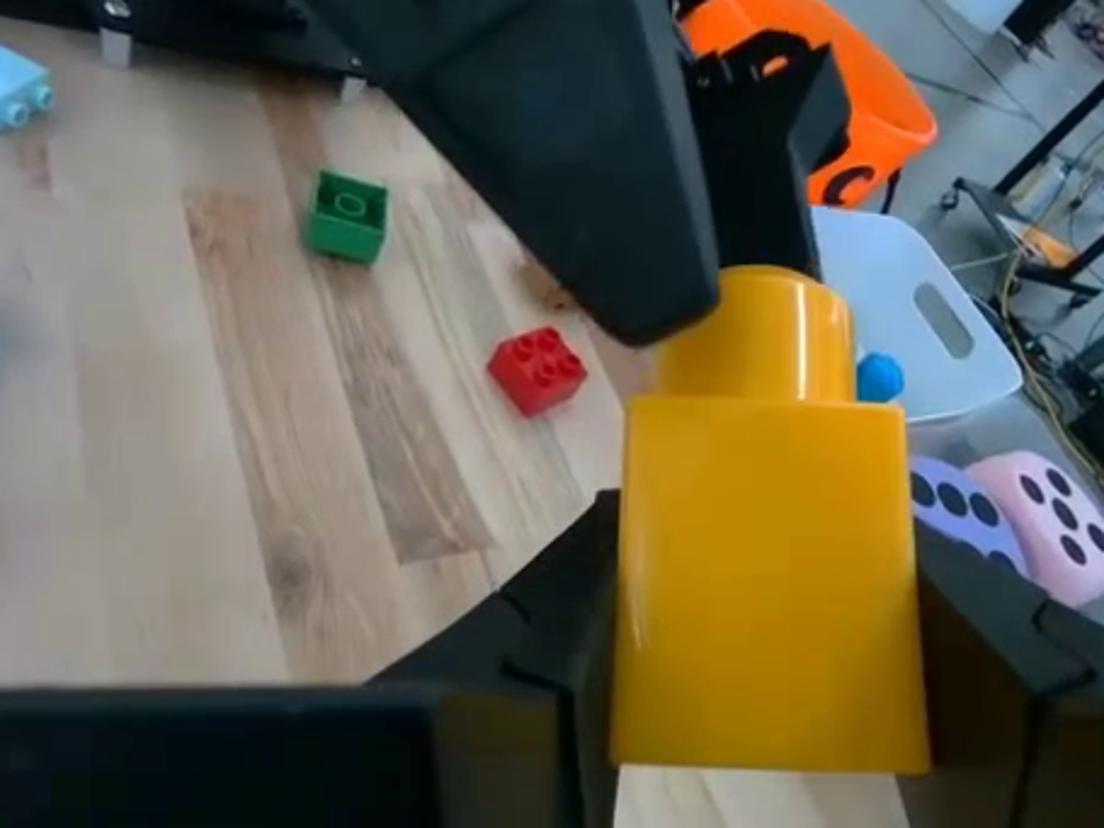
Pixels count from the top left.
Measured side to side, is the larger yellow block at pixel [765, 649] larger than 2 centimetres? Yep
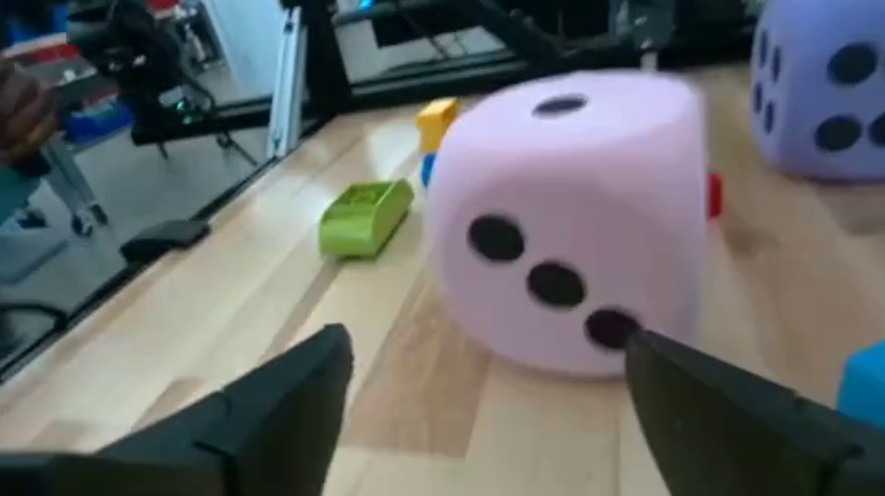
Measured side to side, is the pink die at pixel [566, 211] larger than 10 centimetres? Nope
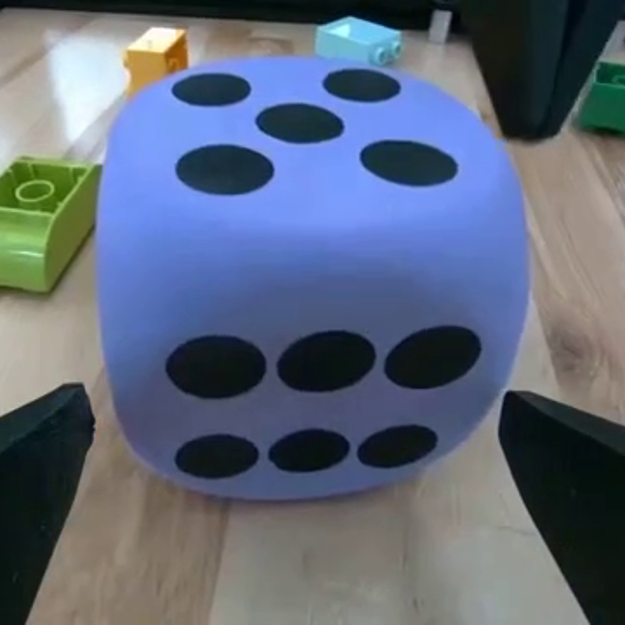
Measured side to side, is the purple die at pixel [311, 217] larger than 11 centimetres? Nope
